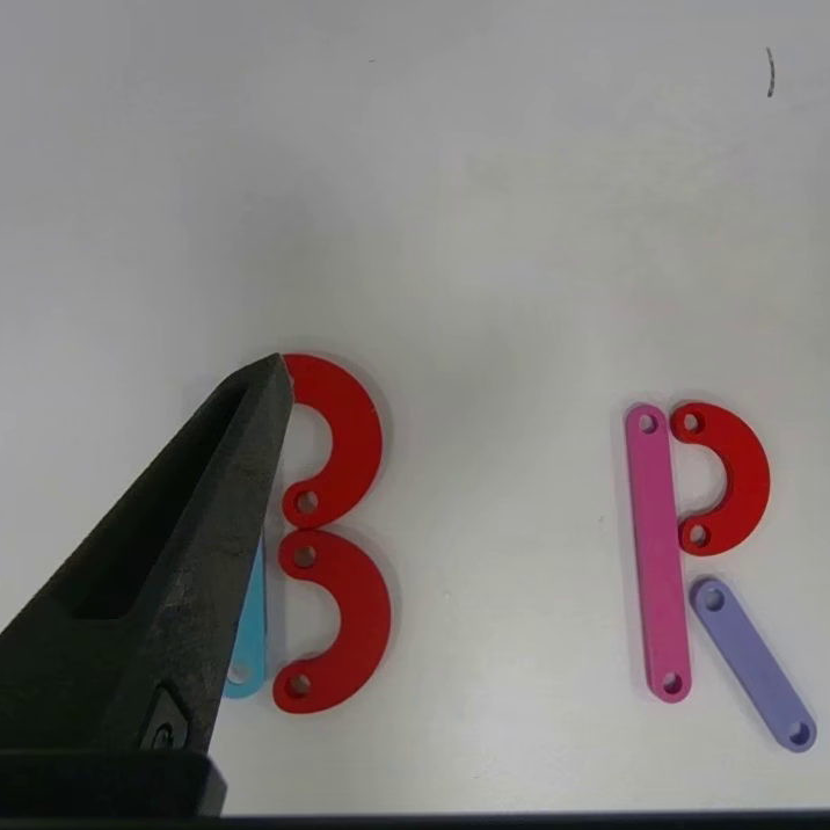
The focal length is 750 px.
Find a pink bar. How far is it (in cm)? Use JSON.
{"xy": [646, 427], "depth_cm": 34.1}
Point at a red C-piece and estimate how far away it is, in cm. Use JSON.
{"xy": [703, 424], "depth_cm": 34.5}
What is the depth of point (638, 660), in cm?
32.8
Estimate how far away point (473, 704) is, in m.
0.314
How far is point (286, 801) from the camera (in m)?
0.296
